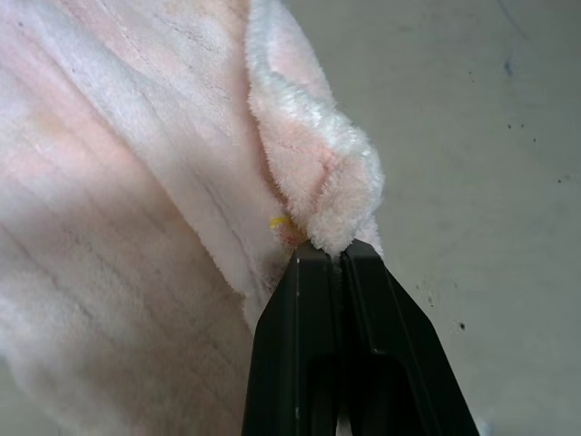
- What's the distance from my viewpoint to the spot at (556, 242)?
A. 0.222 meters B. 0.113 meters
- B
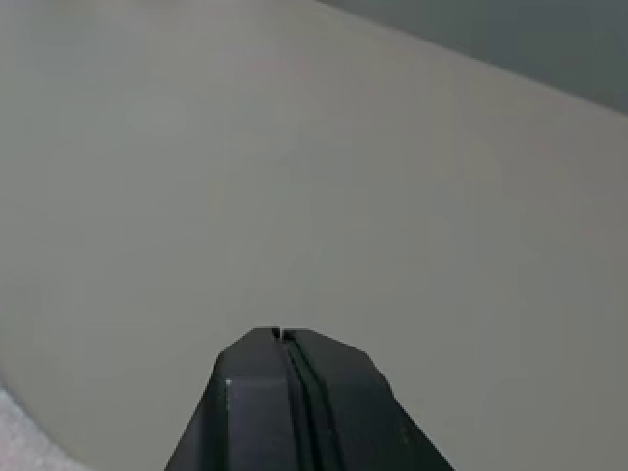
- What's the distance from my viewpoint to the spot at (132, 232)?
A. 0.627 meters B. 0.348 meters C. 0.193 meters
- B
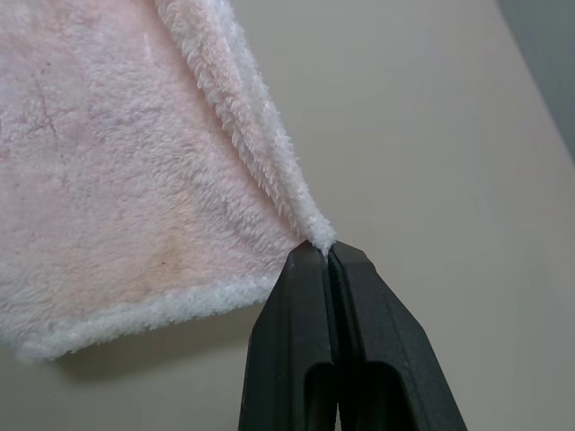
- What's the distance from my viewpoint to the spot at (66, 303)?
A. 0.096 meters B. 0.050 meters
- A
